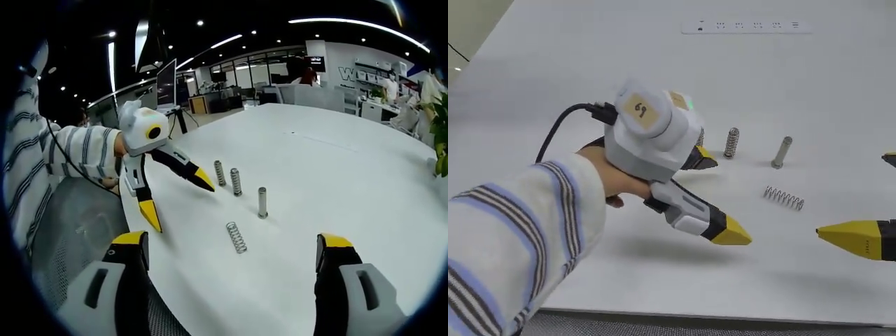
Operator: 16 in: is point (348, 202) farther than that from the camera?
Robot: no
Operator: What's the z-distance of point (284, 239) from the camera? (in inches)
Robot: 7.6
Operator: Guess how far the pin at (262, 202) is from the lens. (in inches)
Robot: 8.5
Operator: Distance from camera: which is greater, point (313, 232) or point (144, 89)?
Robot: point (144, 89)
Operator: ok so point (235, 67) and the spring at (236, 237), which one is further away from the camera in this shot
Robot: point (235, 67)
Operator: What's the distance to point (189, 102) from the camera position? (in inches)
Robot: 195.7
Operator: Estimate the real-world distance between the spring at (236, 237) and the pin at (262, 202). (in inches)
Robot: 2.7
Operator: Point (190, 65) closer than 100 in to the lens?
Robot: no
